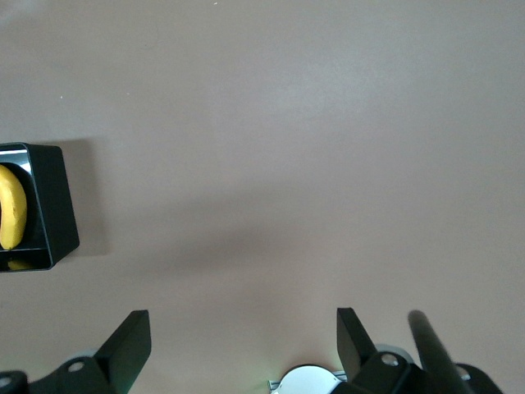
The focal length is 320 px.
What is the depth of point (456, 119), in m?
0.605
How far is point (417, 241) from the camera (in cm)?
65.6
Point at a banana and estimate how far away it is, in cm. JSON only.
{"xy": [13, 203], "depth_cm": 61.8}
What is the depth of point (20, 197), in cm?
63.1
